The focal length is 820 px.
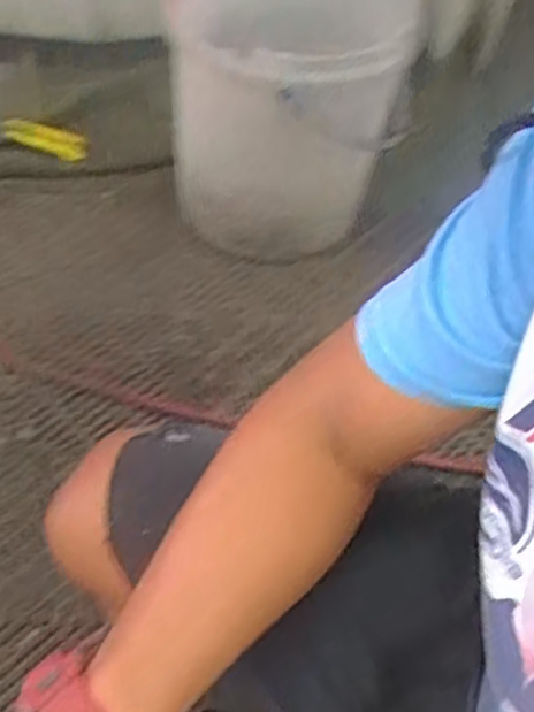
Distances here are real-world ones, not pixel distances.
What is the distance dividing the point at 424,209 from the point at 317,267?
21.1 centimetres

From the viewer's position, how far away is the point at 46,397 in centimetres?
99.6

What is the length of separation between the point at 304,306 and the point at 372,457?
67.7 cm

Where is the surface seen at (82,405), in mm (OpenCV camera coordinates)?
(-228, 61, 998)

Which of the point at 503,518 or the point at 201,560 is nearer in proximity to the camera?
the point at 503,518

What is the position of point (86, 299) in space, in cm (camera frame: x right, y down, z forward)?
(-24.0, -7.5, 108.2)

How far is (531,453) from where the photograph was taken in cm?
37.3

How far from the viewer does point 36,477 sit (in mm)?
934

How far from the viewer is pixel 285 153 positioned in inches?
40.26

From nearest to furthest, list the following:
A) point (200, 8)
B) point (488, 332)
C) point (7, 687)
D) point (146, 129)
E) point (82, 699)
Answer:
point (488, 332) → point (82, 699) → point (7, 687) → point (200, 8) → point (146, 129)

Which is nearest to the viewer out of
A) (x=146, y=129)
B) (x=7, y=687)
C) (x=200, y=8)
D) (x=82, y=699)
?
(x=82, y=699)

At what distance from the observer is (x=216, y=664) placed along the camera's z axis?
17.49 inches

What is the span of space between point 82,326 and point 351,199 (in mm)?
393

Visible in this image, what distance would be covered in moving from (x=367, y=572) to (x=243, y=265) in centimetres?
65.0

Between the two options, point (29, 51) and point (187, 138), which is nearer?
point (187, 138)

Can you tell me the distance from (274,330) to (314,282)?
10.1 cm

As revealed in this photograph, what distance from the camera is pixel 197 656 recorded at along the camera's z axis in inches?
17.26

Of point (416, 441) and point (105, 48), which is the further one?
point (105, 48)

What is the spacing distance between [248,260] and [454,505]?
635 millimetres

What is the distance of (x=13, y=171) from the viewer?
1.214 m

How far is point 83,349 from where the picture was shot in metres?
1.035

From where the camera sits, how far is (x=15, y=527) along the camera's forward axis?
90.1 cm

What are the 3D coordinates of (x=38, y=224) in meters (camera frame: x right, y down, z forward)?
(-0.328, -0.188, 1.166)
